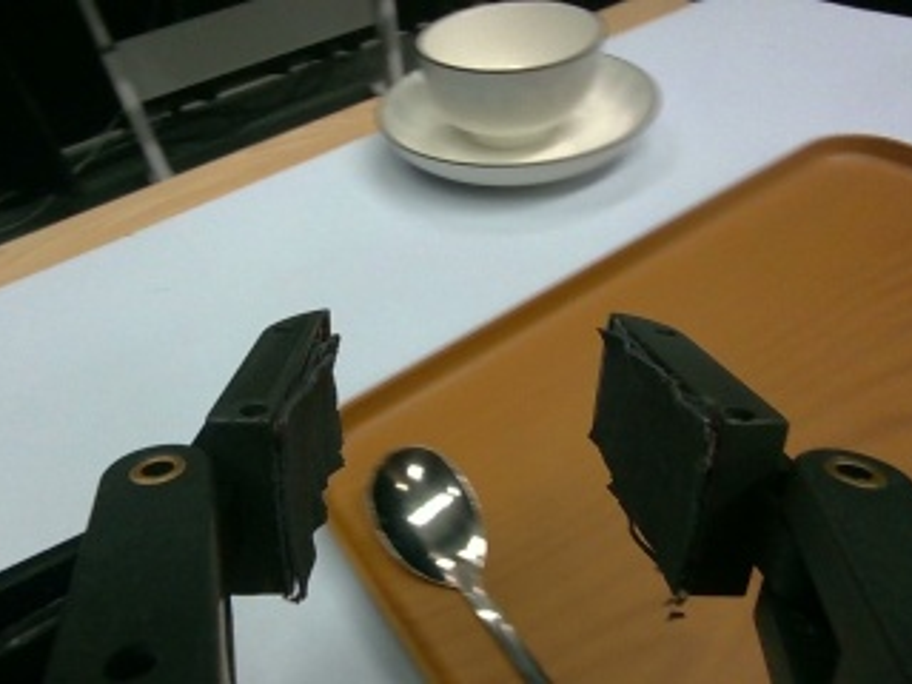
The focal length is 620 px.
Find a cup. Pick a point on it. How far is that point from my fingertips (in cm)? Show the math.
Where the fingertips would meet: pixel (465, 353), depth: about 11.2 cm
Cup: pixel (508, 52), depth: about 42.4 cm
Ahead = object depth - fingertip depth = 42.4 - 11.2 = 31.2 cm
Right of the fingertips: about 5.7 cm
Down from the fingertips: about -20.2 cm
Distance = sqrt(ahead^2 + right^2 + down^2) = sqrt(31.2^2 + 5.7^2 + (-20.2)^2) = 37.6 cm
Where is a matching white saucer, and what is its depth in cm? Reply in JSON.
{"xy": [614, 115], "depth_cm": 40.8}
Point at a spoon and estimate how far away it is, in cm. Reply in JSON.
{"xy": [426, 500], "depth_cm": 23.0}
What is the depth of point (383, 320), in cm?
31.8
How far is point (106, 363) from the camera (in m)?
0.320
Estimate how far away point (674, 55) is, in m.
0.502
